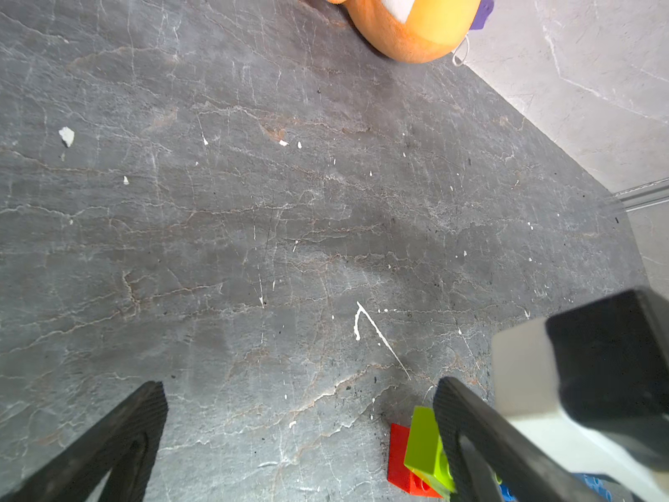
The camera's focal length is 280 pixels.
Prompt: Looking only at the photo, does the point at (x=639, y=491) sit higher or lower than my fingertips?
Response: lower

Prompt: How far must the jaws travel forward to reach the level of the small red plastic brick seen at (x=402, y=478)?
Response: 3.3 centimetres

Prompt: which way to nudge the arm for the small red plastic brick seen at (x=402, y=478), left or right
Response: right

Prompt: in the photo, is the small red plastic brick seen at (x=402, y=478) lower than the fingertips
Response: yes

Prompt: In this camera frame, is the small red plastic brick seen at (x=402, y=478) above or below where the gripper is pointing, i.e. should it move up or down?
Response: down

